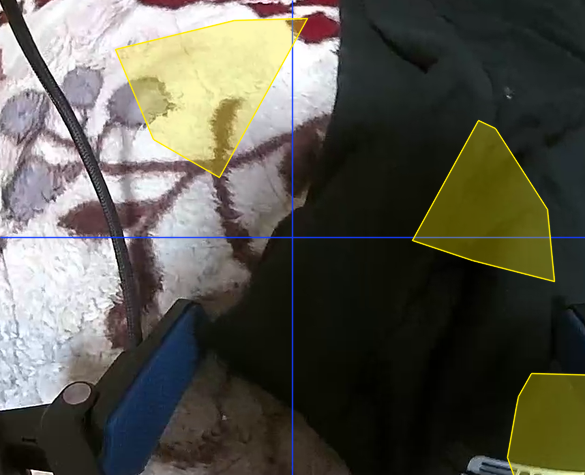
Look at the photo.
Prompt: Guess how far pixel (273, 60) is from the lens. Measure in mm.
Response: 161 mm

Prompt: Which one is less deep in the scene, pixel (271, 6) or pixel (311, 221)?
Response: pixel (311, 221)

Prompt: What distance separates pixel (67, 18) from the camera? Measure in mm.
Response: 165 mm

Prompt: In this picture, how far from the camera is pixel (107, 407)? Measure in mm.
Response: 74 mm

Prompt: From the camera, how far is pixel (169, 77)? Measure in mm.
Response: 154 mm

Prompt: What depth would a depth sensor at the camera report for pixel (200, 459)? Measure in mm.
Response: 106 mm

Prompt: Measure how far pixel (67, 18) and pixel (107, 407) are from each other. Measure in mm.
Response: 180 mm

